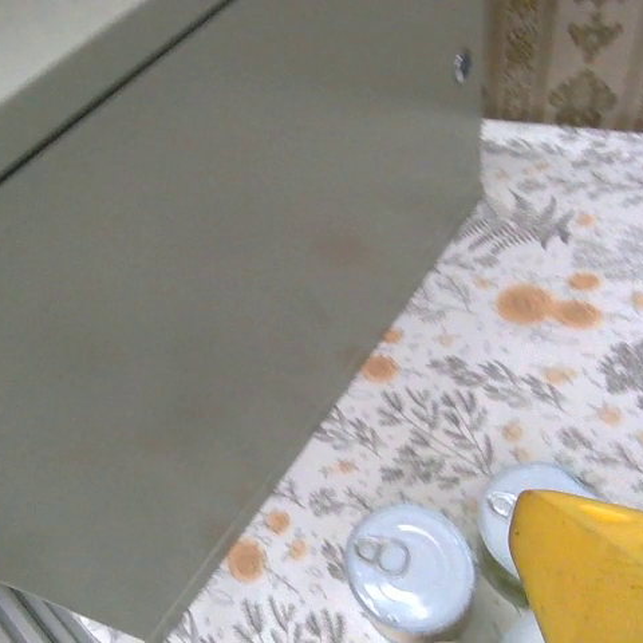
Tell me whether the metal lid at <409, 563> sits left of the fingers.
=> no
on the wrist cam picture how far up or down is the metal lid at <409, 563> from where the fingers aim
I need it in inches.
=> down: 7.6 inches
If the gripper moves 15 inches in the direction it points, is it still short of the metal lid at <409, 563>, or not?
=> no
